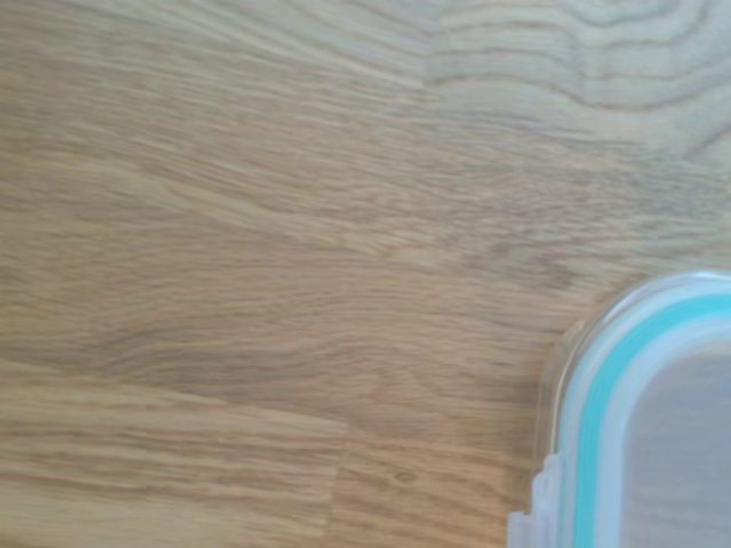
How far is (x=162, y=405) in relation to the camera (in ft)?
0.65

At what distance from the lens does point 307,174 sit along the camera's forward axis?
20.2cm

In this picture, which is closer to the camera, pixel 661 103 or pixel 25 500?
pixel 25 500

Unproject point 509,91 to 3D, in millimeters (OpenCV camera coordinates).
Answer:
(41, -57, 208)

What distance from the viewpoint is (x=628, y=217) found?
21.2 centimetres

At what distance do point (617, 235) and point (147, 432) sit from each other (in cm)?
15.2

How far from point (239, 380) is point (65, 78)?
99 millimetres

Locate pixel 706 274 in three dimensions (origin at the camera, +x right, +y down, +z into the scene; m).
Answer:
(0.103, -0.001, 0.214)

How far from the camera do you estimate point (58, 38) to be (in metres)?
0.19

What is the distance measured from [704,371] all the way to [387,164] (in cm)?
11.6

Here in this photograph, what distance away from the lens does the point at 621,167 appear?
212mm

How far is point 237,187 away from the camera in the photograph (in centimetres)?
20.0

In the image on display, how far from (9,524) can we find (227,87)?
0.14 meters

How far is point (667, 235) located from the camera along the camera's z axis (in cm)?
21.4

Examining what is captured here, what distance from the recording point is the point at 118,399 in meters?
0.20

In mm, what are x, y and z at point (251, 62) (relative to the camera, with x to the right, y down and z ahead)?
(-36, -63, 200)

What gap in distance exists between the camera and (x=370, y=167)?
0.20m

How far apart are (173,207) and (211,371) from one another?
4.9cm

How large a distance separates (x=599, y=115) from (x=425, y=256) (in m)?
0.07
